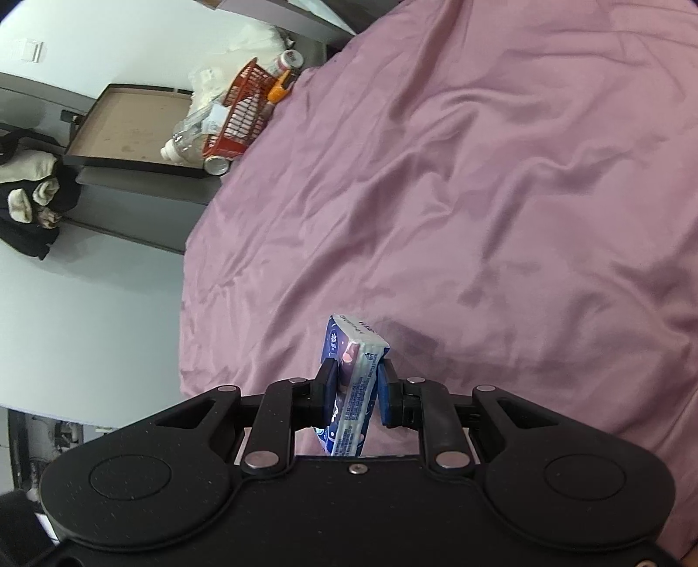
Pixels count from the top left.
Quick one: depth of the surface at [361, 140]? 275 millimeters.
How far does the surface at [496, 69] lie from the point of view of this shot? 186 millimeters.
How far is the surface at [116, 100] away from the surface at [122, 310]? 942 millimeters.
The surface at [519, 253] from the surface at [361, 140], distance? 183 millimeters.
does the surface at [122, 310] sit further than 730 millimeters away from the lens Yes.
